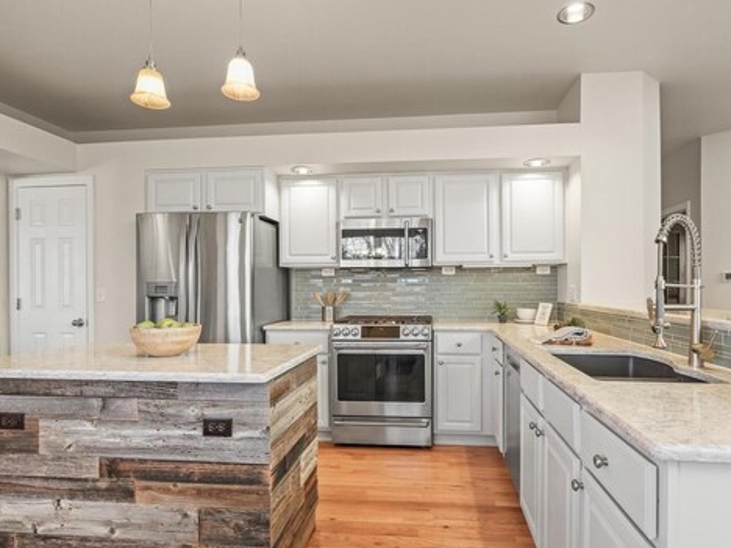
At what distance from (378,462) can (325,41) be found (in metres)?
2.87

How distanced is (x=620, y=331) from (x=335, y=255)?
2.29m

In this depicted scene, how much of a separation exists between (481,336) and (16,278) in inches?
158

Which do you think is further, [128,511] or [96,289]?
[96,289]

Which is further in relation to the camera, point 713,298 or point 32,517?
point 713,298

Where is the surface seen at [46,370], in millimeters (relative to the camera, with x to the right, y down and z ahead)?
(-1165, 360, 1670)

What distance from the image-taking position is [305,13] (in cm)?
262

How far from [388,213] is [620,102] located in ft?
6.46

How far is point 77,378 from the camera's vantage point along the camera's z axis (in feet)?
5.49

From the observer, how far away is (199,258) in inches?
137

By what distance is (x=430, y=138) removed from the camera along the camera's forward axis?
345cm

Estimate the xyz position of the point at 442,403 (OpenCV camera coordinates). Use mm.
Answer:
(608, 1010, 3293)

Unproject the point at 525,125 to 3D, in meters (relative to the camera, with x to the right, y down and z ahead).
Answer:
(1.34, -1.23, 3.58)

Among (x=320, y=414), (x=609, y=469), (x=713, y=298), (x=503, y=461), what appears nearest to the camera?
(x=609, y=469)

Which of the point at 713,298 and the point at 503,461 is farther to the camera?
the point at 713,298

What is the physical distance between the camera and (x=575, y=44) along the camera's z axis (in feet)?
9.34

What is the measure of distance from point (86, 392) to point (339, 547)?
130 centimetres

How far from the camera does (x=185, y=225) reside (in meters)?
3.51

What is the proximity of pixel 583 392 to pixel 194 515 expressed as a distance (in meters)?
1.47

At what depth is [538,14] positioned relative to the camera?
8.35ft

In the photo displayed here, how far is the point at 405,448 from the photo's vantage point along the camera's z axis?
330cm

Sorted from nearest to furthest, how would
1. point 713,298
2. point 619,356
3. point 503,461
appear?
1. point 619,356
2. point 503,461
3. point 713,298

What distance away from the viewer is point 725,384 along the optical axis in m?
1.30
